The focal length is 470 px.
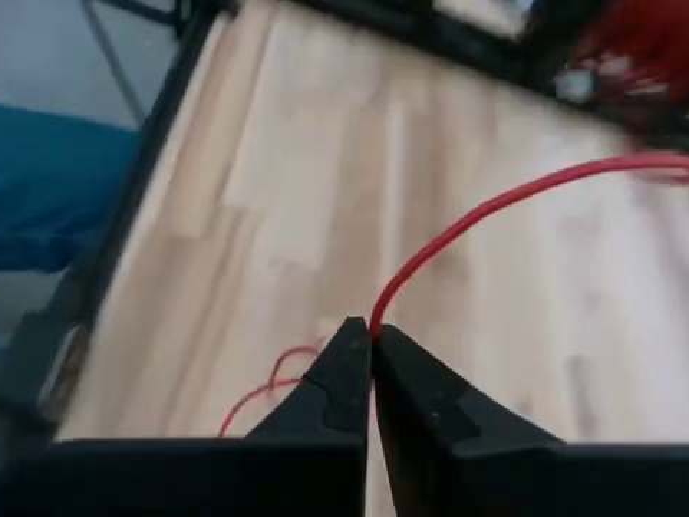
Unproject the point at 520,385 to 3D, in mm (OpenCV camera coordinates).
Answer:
(137, 100, 368)

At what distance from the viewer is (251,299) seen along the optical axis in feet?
1.053

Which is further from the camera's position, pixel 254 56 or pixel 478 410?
pixel 254 56

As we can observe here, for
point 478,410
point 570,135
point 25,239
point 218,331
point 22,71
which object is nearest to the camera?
point 478,410

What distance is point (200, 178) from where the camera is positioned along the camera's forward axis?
35.1 centimetres

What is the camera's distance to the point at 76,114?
1.180 meters

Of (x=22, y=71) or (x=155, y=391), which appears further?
(x=22, y=71)

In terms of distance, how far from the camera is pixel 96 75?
1.253 meters

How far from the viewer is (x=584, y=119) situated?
582 mm

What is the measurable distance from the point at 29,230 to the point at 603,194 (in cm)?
58.6

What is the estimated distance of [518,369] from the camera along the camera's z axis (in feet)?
1.226

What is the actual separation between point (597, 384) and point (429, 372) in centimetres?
38.5

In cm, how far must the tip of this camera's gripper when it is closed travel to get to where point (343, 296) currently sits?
23.9

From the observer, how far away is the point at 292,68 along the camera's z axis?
1.452ft

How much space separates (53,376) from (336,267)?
0.202m

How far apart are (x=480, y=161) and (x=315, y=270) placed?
231mm

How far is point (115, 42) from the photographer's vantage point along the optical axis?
1.328m

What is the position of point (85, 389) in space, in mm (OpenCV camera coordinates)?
(-149, 75, 259)

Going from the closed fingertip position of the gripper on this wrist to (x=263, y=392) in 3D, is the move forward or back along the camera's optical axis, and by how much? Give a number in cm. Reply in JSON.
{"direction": "forward", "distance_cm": 18.5}

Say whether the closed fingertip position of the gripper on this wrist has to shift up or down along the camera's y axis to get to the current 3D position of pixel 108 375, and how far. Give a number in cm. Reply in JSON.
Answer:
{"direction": "down", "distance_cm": 5.0}

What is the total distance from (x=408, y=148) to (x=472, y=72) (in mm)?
172

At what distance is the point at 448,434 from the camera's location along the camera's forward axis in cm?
6.0

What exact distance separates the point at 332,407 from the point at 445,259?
1.138 feet

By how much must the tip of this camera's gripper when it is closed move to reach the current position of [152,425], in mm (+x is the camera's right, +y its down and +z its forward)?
(-118, 78, 154)

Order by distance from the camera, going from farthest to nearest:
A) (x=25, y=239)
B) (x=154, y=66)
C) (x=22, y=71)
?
(x=154, y=66)
(x=22, y=71)
(x=25, y=239)

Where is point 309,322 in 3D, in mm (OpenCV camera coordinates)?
(-25, 45, 328)

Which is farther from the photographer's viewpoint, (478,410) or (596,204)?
(596,204)
